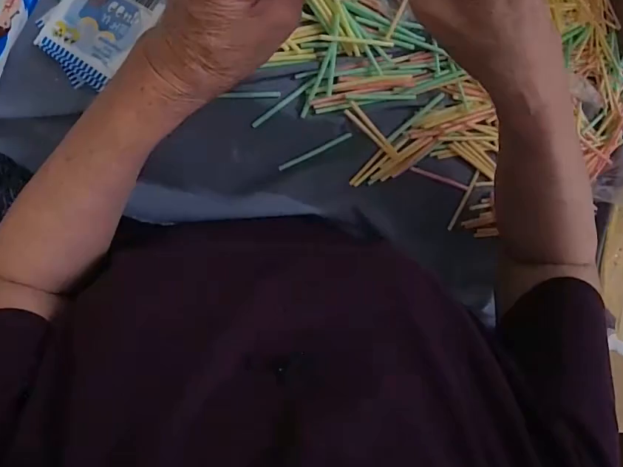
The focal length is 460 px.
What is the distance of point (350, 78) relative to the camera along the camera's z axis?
0.335m

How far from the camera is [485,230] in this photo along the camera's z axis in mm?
405

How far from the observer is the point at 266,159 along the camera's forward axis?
34.0 centimetres

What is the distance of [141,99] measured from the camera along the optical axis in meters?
0.218

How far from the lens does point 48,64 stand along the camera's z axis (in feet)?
0.934

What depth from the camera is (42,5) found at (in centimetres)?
27.5

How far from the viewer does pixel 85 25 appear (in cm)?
27.0

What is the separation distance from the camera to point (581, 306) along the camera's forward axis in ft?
0.844

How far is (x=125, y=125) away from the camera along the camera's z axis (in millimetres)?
224
